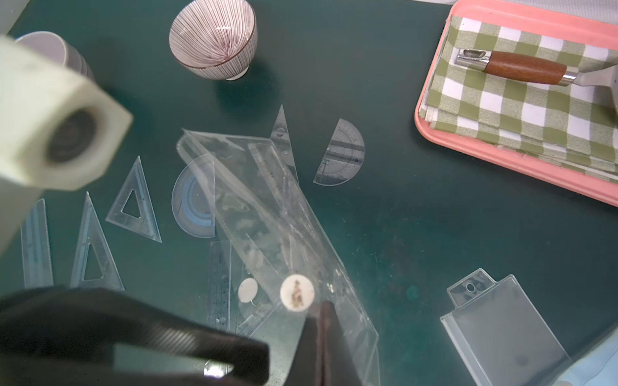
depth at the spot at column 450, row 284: 23.2 cm
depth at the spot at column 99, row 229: 30.2 cm
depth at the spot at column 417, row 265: 24.1 cm
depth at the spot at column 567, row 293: 21.6 cm
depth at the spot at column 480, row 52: 27.3 cm
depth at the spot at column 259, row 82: 33.0 cm
